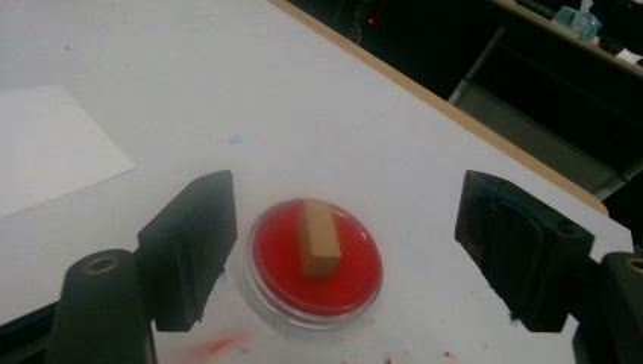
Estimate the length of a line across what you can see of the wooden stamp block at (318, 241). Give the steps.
True span ~ 4.1 cm
Endpoints: (314, 199), (322, 278)
Span in pixels = sqrt((322 - 314)**2 + (278 - 199)**2) = 79 px
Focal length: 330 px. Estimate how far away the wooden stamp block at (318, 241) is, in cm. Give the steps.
Depth = focal length * true span / span in pixels = 330 * 4.1 / 79 = 17.1 cm
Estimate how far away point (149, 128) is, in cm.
23.1
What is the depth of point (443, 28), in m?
1.57
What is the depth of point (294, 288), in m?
0.17
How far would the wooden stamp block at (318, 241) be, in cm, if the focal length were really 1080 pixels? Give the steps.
Depth = focal length * true span / span in pixels = 1080 * 4.1 / 79 = 56.1 cm
